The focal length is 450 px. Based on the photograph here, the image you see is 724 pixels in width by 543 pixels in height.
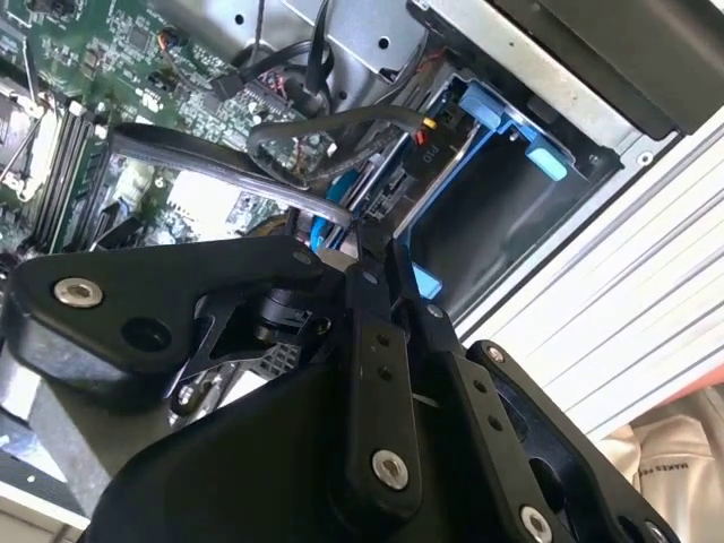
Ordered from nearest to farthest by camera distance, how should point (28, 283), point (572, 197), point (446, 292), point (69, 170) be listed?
1. point (28, 283)
2. point (572, 197)
3. point (446, 292)
4. point (69, 170)

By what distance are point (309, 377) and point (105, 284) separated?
0.125 feet

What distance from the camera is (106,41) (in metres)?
0.298

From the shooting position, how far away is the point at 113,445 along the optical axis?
62 mm

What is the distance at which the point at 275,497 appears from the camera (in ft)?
0.198

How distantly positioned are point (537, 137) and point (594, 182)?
0.093ft

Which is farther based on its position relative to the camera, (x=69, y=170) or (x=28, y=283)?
(x=69, y=170)

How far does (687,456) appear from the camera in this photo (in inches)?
20.63

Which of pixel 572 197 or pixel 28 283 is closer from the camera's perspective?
pixel 28 283

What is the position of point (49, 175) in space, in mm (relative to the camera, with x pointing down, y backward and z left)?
(-73, -343, 241)

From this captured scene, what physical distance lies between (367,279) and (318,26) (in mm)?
142

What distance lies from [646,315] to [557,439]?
13.42 inches

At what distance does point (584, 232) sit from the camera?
17.1 cm

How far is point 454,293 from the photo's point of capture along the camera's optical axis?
22.6cm

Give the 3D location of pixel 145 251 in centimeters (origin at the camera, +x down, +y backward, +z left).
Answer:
(-0.4, -8.4, 4.0)

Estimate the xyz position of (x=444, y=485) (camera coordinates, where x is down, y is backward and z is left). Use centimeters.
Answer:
(3.5, -7.3, -1.4)

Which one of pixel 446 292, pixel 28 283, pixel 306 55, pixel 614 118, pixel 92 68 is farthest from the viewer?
pixel 92 68

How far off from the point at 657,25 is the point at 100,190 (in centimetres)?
36.6

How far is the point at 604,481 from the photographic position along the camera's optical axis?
0.084 metres

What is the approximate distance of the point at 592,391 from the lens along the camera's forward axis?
42.1cm

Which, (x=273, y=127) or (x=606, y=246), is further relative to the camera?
(x=606, y=246)

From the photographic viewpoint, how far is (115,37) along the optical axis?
0.971 feet

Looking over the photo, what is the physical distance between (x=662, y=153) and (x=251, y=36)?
257 mm
